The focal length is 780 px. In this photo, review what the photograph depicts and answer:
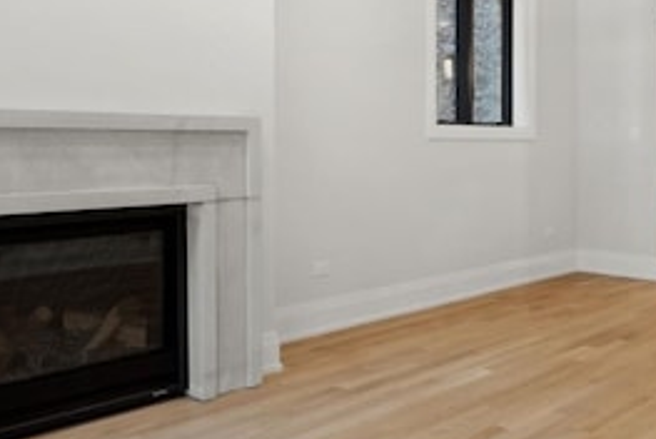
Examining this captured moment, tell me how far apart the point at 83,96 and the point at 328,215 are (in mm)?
1730

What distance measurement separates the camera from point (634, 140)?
19.6ft

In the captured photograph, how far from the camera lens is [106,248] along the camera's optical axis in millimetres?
3348

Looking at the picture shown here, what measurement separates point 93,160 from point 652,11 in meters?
4.56

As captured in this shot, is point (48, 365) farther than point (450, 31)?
No

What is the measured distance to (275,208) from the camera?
425 centimetres

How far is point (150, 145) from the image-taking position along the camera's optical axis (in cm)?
333

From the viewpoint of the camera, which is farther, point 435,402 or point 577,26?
point 577,26

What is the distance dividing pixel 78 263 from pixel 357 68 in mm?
2095

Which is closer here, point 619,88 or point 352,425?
point 352,425

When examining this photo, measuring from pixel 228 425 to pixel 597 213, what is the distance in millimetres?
4120

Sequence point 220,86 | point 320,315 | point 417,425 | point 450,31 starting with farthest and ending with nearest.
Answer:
1. point 450,31
2. point 320,315
3. point 220,86
4. point 417,425

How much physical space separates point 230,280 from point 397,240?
1.64 meters

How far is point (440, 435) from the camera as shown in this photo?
2927 mm

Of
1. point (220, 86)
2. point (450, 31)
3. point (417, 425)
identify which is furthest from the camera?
point (450, 31)

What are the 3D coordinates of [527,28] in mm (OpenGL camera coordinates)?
(1551, 1479, -5793)

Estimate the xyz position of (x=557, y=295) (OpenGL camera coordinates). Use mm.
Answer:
(1639, -535, -5415)

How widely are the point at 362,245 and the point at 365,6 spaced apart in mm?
1454

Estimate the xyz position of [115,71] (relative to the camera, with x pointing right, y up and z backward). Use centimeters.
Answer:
(-84, 61, -328)

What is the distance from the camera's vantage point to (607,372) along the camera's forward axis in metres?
3.60

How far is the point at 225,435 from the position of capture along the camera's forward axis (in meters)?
3.06

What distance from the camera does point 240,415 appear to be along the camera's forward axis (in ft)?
10.8

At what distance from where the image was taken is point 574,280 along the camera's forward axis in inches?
235
